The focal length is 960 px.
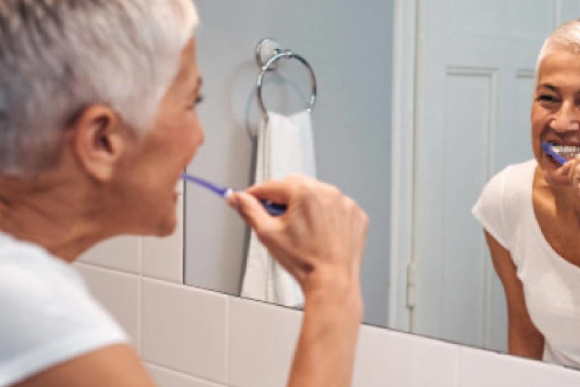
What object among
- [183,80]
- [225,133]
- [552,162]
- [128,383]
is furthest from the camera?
[225,133]

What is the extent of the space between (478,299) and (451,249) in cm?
8

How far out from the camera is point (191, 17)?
2.82 ft

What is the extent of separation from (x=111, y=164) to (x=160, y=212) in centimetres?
9

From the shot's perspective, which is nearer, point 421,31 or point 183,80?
point 183,80

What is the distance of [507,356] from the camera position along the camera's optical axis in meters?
1.18

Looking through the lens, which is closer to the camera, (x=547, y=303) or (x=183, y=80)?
(x=183, y=80)

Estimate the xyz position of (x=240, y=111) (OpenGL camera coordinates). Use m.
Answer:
(-0.08, 0.13, -1.57)

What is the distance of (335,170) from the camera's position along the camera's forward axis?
1.43 meters

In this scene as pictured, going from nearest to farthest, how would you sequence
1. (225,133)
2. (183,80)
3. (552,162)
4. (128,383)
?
(128,383) → (183,80) → (552,162) → (225,133)

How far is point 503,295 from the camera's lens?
120 centimetres

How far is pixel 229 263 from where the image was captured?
5.13ft

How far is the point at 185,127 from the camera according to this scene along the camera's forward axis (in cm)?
89

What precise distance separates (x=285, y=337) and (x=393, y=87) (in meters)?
0.41

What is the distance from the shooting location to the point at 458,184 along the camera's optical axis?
4.07ft

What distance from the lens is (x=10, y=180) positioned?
0.83m

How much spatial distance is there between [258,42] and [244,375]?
53cm

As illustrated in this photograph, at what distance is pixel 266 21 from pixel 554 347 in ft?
2.27

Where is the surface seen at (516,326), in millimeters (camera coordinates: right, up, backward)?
(279, -163, -1175)

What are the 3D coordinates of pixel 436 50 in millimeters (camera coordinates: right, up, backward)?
(192, 187, -1262)

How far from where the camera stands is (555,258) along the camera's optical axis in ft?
3.75

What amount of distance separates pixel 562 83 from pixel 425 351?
39 centimetres

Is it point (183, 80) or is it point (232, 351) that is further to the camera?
point (232, 351)
